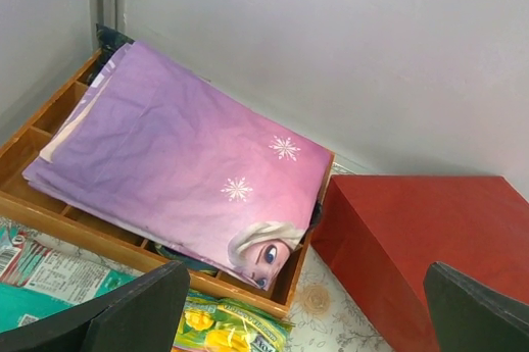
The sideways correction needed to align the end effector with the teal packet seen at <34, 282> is 26.7 centimeters to the left.
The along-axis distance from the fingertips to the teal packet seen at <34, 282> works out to 11.7 centimeters.
